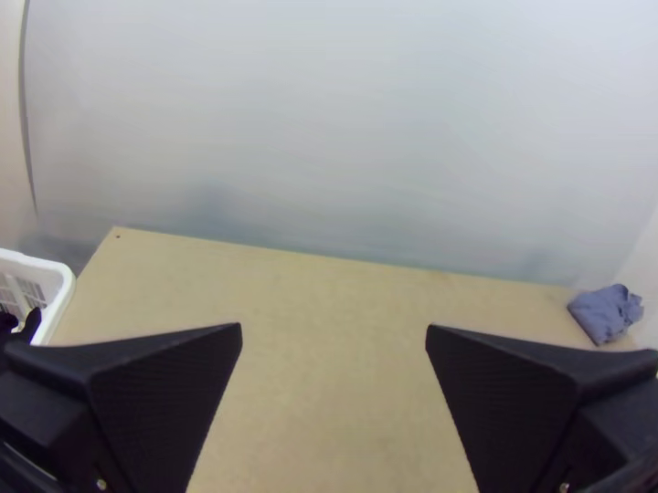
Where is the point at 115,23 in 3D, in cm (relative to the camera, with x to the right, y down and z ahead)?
(-38.3, -40.3, 35.7)

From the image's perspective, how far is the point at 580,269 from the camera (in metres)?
0.78

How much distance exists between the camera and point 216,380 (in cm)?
8.6

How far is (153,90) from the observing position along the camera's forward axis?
449mm

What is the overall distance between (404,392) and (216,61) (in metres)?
0.57

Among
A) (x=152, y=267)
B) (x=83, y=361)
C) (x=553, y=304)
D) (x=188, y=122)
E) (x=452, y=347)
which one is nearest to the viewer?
(x=83, y=361)

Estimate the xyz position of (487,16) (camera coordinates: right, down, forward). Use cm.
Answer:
(27.7, -40.8, 39.3)

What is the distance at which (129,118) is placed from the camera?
18.51 inches

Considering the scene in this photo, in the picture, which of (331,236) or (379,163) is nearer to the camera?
(379,163)

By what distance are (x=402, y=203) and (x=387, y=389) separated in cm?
38.2

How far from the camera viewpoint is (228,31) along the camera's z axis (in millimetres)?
407

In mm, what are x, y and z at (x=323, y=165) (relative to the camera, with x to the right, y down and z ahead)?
(-9, -147, 562)

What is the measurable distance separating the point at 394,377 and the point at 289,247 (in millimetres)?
378

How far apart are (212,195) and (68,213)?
1.334 feet

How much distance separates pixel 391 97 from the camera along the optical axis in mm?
491

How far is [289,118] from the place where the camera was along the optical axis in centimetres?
50.6

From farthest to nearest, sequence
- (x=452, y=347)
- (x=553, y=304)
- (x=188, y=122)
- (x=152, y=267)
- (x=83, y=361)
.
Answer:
(x=553, y=304) → (x=188, y=122) → (x=152, y=267) → (x=452, y=347) → (x=83, y=361)

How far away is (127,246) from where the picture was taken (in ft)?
1.44

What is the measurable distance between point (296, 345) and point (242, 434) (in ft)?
0.44

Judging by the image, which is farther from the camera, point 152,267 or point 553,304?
point 553,304

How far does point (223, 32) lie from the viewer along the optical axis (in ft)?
1.33

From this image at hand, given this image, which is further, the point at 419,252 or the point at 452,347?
the point at 419,252

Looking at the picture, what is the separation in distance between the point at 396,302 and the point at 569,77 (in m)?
0.60
